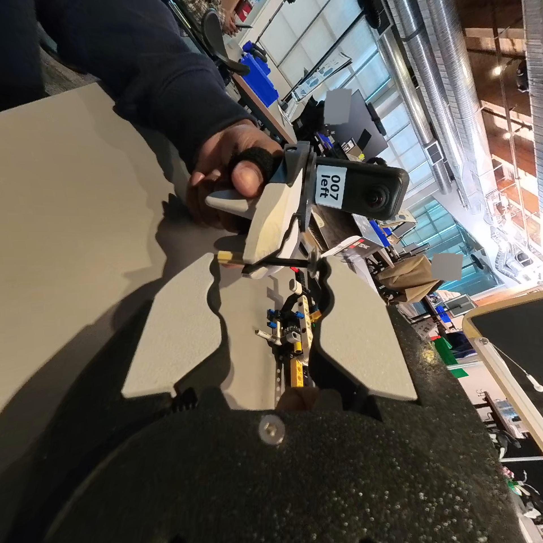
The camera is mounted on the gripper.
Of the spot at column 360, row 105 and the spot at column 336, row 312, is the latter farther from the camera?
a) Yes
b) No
b) No
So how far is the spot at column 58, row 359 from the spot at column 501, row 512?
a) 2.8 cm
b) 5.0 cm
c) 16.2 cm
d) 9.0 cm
c) 16.2 cm
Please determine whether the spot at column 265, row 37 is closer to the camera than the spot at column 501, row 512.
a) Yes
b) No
b) No
